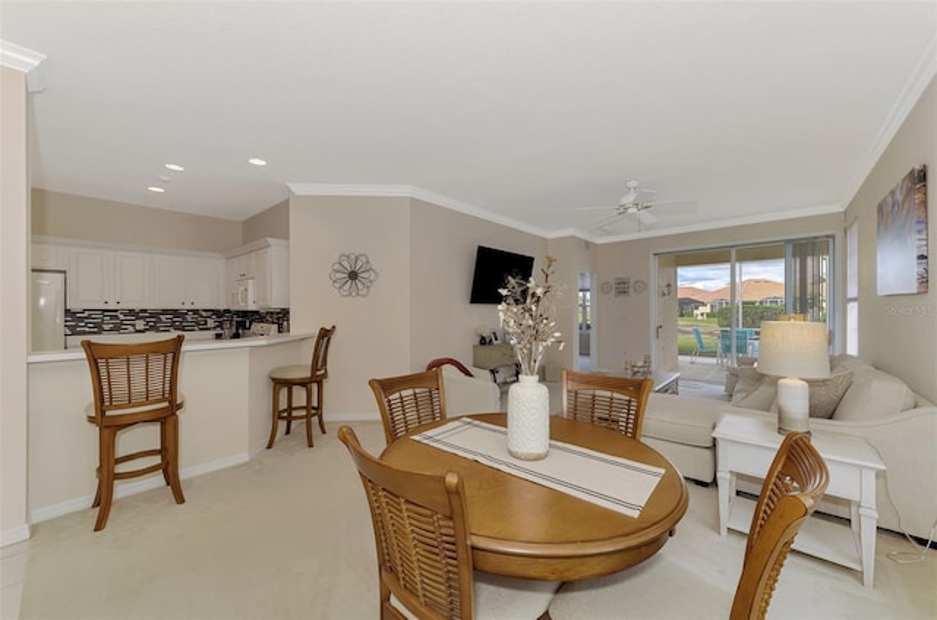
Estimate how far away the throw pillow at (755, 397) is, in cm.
277.0
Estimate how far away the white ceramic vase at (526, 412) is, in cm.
141.0
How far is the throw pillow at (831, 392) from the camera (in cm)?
246.7
